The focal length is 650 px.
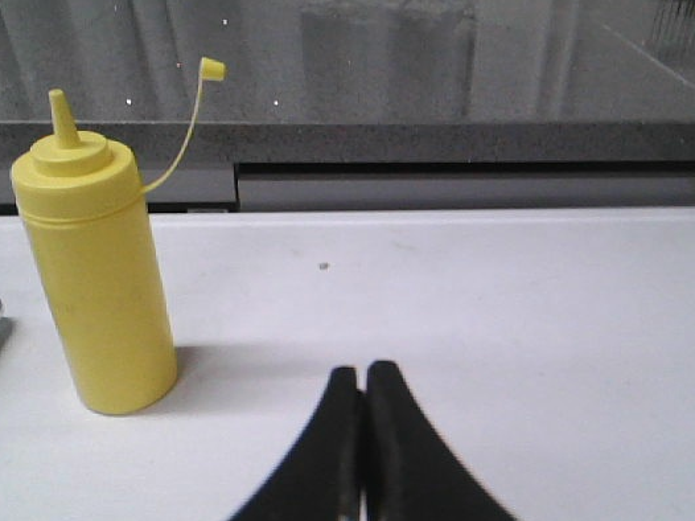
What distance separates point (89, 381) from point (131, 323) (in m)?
0.051

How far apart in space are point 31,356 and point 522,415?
33.1cm

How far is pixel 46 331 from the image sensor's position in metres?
0.481

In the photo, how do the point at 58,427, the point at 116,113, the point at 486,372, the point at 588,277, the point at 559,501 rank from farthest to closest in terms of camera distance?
the point at 116,113, the point at 588,277, the point at 486,372, the point at 58,427, the point at 559,501

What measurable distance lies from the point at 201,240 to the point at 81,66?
265mm

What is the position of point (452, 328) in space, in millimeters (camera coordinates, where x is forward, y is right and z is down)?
(482, 78, 50)

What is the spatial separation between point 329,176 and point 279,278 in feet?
0.428

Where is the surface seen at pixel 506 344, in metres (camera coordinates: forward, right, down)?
(0.467, 0.114, 0.060)

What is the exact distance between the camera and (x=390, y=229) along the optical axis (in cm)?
59.9

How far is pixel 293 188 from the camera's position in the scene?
62.0 cm

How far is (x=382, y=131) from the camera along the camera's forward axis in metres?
0.571

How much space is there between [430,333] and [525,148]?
21.2 centimetres

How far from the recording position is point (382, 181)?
2.025ft

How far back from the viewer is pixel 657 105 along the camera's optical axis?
1.977ft

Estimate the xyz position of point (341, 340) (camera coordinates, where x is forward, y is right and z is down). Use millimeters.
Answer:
(472, -4, 58)

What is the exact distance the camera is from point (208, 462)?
38.5 cm

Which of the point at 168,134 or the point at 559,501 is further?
the point at 168,134

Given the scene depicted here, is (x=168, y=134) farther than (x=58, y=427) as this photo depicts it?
Yes

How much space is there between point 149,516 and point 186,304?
18.3cm

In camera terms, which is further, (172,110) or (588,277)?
(172,110)

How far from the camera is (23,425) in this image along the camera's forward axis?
0.407 metres

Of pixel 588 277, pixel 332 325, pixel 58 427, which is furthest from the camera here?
pixel 588 277

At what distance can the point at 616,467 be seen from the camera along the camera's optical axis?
38.0 cm
